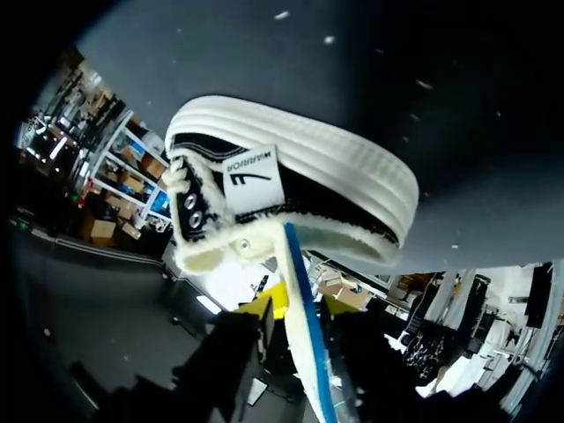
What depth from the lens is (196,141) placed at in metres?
0.12

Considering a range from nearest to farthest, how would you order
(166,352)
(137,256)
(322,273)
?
(322,273) → (166,352) → (137,256)

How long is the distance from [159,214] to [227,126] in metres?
3.29

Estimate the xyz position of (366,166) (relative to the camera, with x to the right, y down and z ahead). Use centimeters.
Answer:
(3.6, -2.9, 8.4)

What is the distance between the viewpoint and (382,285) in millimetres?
1238

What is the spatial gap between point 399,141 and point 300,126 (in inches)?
2.17

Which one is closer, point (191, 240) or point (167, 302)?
point (191, 240)

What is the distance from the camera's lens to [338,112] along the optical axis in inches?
3.18

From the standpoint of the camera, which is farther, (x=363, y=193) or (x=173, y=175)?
(x=173, y=175)

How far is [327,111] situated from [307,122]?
0.050 ft

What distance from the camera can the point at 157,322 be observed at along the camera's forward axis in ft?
8.43

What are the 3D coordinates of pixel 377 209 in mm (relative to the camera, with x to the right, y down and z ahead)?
(41, -8, 84)

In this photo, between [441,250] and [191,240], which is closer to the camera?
[191,240]

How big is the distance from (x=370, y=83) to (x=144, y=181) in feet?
9.94

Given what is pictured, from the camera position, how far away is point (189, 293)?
11.390 feet

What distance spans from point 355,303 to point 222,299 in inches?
115.32

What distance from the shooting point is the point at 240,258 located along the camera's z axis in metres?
0.17

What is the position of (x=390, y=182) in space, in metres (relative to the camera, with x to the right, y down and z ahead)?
(0.049, -0.021, 0.083)

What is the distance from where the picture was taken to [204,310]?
3.35 metres

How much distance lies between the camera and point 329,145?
0.09 metres

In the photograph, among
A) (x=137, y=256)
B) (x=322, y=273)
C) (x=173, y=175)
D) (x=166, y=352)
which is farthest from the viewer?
(x=137, y=256)

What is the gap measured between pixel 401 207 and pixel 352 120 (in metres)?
0.05

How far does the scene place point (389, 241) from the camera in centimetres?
8.6
